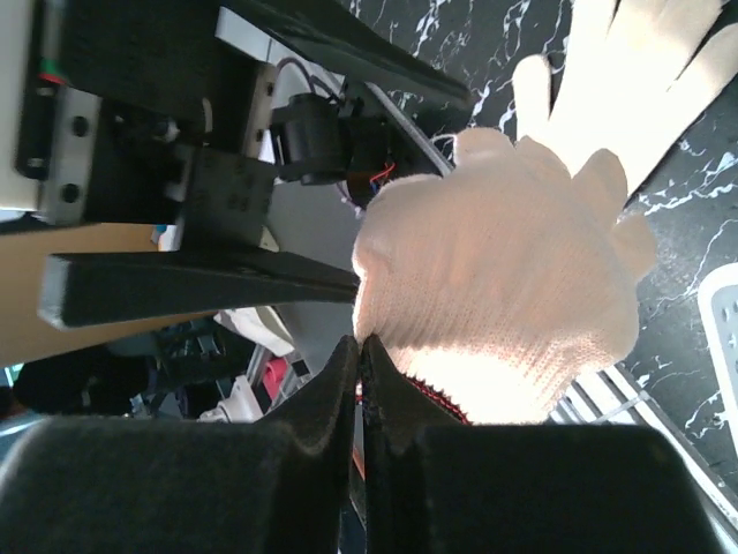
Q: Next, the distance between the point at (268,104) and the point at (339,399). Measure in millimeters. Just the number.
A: 154
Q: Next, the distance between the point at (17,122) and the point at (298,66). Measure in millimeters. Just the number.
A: 550
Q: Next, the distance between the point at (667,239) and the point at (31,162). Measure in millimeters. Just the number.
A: 370
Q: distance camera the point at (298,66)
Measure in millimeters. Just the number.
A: 612
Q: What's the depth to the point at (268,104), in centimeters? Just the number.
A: 19.7
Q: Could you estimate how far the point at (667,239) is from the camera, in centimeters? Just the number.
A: 32.5
